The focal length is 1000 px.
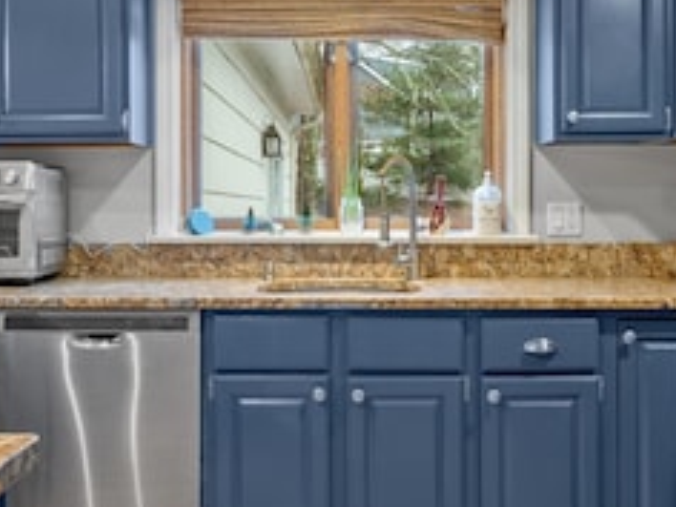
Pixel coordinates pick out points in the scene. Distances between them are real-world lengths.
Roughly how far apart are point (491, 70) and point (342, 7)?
0.59m

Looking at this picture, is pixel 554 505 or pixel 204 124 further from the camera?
pixel 204 124

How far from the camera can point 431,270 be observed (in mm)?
3453

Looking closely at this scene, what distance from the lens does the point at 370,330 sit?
9.41 feet

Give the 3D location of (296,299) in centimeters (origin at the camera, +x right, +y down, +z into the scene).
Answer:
(-12, 13, 286)

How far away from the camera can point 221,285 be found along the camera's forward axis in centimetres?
323

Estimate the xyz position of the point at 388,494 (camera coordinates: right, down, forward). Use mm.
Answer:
(143, 682, 2901)

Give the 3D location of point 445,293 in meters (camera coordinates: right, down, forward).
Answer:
(0.32, 0.12, 2.96)

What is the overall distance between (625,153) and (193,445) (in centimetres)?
176

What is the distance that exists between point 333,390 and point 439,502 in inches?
17.2

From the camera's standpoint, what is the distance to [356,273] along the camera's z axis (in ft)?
11.4

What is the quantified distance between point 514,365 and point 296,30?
4.73ft

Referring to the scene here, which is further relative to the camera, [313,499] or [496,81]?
[496,81]

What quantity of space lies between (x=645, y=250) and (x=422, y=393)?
1092mm

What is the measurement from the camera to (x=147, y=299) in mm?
2864

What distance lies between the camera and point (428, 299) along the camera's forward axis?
9.38 feet

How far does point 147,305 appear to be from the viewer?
2.88m

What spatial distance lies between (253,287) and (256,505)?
0.66 metres

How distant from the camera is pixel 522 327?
2868 millimetres

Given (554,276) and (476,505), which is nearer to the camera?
(476,505)

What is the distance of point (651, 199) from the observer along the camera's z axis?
3.47m
